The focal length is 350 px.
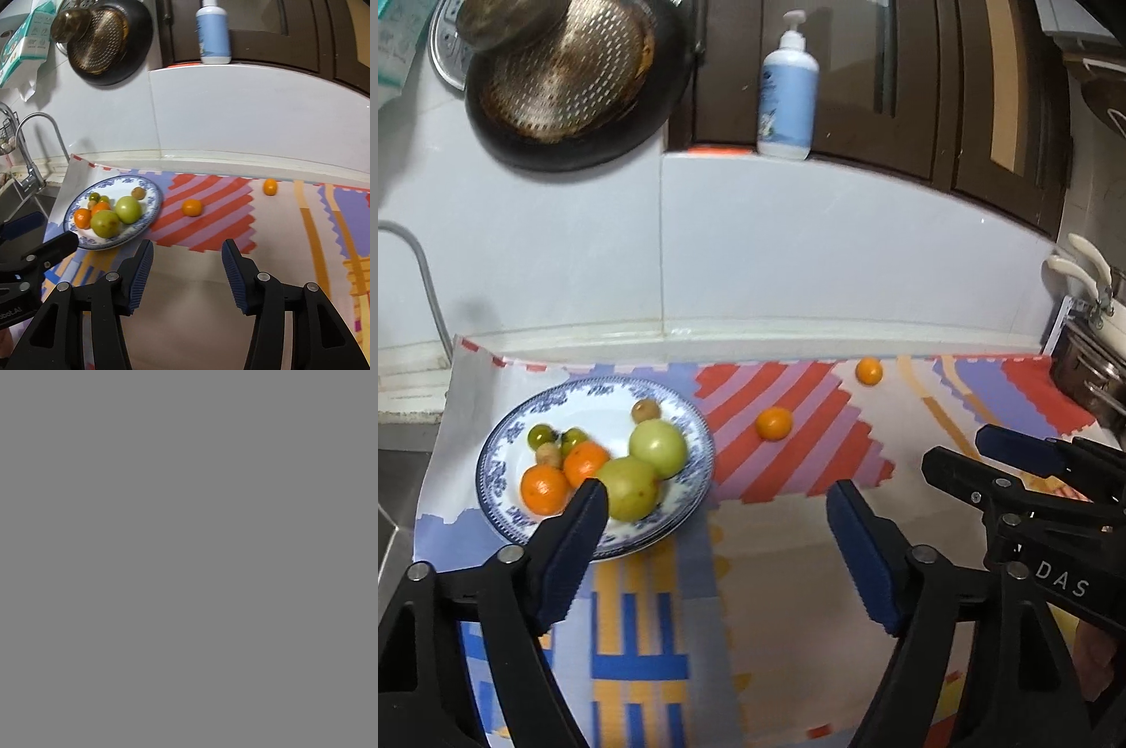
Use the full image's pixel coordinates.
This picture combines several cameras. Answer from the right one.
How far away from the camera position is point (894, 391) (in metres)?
0.423

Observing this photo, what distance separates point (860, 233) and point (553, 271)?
346 mm

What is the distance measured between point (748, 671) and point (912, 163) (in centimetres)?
57.6

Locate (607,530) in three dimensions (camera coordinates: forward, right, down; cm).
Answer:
(22.2, -10.2, 11.3)

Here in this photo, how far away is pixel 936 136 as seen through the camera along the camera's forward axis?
37.4 centimetres

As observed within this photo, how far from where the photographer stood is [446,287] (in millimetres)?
294

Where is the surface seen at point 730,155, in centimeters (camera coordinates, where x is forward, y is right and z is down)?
(30.4, -1.6, -21.8)

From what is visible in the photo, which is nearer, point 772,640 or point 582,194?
point 772,640

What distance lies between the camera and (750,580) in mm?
213

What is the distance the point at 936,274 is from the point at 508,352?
1.843ft

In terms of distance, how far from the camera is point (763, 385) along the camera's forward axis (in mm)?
405

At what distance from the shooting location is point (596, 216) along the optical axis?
308mm

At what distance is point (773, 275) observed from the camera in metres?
0.388

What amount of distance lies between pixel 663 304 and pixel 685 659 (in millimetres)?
339

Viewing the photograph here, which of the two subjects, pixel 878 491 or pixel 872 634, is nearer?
pixel 872 634

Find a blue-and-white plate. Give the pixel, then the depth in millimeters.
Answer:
(691,489), 260 millimeters

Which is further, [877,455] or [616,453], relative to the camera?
[877,455]

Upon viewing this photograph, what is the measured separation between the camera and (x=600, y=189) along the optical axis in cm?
29.3
